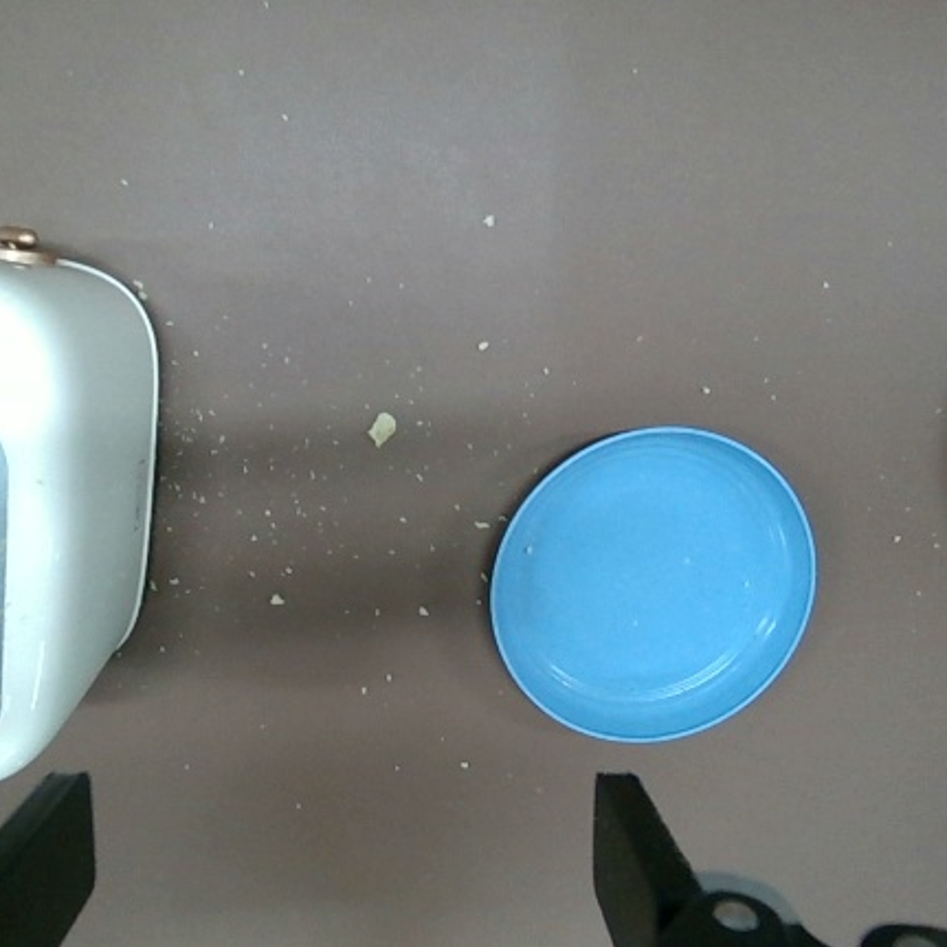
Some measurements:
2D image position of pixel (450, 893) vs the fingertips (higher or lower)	lower
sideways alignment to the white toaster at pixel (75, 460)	left 12 cm
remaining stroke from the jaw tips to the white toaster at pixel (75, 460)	19 cm
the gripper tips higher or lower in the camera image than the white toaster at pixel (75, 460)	lower
